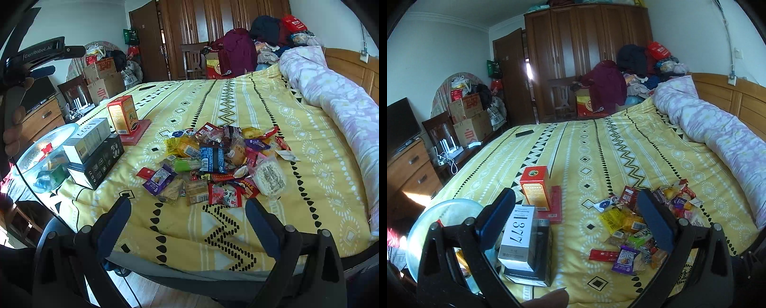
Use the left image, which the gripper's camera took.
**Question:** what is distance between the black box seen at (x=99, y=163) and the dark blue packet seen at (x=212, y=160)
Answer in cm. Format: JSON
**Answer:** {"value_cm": 29.4}

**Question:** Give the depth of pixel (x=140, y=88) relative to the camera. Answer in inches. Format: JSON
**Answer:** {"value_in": 45.5}

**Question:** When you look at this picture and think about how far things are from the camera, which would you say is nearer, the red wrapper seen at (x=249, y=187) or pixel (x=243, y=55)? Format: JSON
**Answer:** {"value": "red wrapper seen at (x=249, y=187)"}

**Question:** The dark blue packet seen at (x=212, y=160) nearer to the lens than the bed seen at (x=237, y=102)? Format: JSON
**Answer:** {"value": true}

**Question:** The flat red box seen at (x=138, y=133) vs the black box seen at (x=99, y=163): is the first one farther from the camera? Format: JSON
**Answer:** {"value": true}

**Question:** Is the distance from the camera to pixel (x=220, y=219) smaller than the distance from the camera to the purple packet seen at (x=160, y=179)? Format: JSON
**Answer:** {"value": true}

